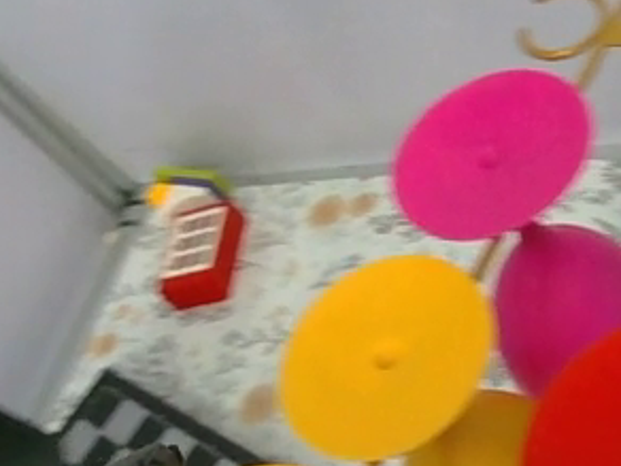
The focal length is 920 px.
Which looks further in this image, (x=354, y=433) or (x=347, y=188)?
(x=347, y=188)

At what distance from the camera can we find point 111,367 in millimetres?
911

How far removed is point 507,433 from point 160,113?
0.689 meters

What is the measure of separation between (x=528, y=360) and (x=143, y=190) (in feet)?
2.552

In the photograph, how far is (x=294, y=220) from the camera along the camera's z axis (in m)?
0.901

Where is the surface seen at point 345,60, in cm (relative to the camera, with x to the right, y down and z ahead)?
(3.2, -14.2, 79.7)

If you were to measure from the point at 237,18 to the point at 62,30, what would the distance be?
0.622ft

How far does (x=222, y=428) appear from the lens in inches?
30.94

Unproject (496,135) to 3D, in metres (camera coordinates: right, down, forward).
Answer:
(0.067, -0.035, 0.329)

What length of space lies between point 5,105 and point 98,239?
17.8cm

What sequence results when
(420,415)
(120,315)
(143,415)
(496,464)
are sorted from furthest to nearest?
(120,315), (143,415), (496,464), (420,415)

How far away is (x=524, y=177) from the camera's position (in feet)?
1.018

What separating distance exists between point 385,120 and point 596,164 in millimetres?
196

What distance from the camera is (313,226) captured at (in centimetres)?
88.0

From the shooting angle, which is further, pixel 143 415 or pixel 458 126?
pixel 143 415

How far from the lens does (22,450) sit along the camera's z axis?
1.473 feet

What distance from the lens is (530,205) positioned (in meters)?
0.301

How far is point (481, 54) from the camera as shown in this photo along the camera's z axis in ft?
2.401

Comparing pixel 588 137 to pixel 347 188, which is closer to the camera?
pixel 588 137

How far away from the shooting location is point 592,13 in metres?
0.659

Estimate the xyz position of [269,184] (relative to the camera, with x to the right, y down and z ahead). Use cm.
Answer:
(-3.8, -4.7, 95.6)

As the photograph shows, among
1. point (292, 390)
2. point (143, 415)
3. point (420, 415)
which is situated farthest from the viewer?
point (143, 415)

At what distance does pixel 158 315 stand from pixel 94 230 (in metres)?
0.214
